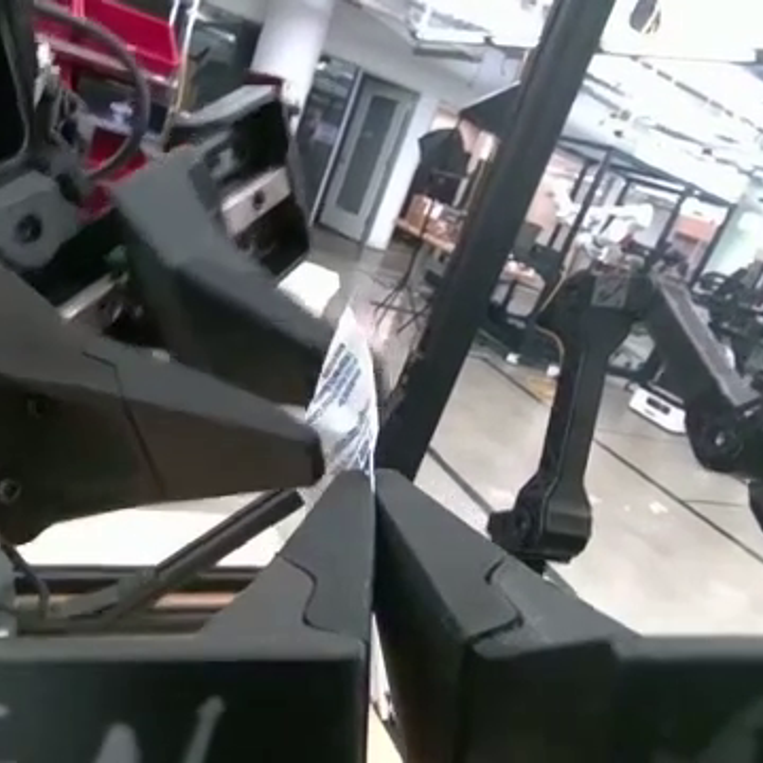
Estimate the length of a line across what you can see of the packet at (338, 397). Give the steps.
True span ≈ 1.1 cm
Edge pixels: (312, 397), (376, 397)
Apparent span = 376 - 312 = 64 px
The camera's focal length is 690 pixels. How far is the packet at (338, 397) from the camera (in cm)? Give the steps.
Distance from the camera = focal length · true span / apparent span = 690 · 1.1 / 64 = 11.9 cm
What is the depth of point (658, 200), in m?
4.896
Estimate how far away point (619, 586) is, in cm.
289.6
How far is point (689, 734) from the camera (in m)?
0.034
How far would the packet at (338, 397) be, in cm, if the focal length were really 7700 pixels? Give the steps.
Distance from the camera = focal length · true span / apparent span = 7700 · 1.1 / 64 = 132.3 cm
